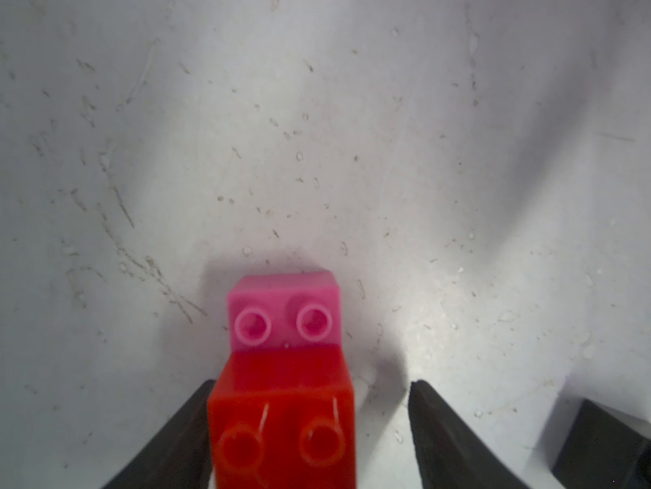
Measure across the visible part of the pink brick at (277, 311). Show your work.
True size ≈ 3.1 cm
Edge pixels: (228, 314), (340, 308)
Size in the image = √((340 - 228)² + (314 - 308)²) = 112 px
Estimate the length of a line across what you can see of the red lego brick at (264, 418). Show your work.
True size ≈ 3.1 cm
Edge pixels: (209, 420), (354, 416)
Size in the image = √((354 - 209)² + (420 - 416)²) = 145 px
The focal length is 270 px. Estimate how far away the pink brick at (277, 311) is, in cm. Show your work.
Distance from the camera = focal length × true size / size in the image = 270 × 3.1 / 112 = 7.5 cm
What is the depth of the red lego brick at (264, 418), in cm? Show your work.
Distance from the camera = focal length × true size / size in the image = 270 × 3.1 / 145 = 5.8 cm
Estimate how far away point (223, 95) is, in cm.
8.8
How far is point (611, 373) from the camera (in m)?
0.105
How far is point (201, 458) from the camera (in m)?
0.079
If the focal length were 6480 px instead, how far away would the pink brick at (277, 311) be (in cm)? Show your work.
Distance from the camera = focal length × true size / size in the image = 6480 × 3.1 / 112 = 179.4 cm
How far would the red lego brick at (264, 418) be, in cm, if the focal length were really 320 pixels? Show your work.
Distance from the camera = focal length × true size / size in the image = 320 × 3.1 / 145 = 6.8 cm
